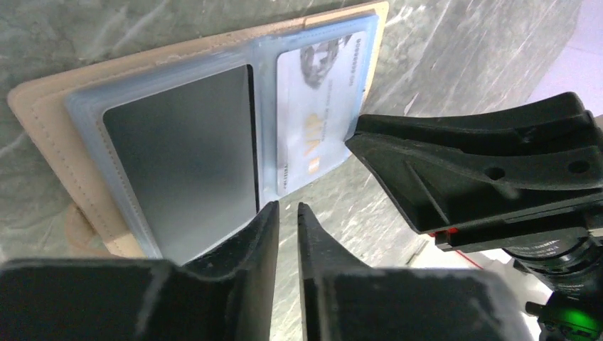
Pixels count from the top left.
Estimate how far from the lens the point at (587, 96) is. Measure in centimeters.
Roughly 68 centimeters
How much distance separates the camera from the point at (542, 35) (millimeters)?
Roughly 457 millimeters
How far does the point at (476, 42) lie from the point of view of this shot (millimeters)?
Roughly 286 millimeters
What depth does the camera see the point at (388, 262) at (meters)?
Roughly 0.59 meters
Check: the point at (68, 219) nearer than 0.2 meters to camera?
Yes
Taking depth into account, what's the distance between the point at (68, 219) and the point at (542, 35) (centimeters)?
Roughly 61 centimeters
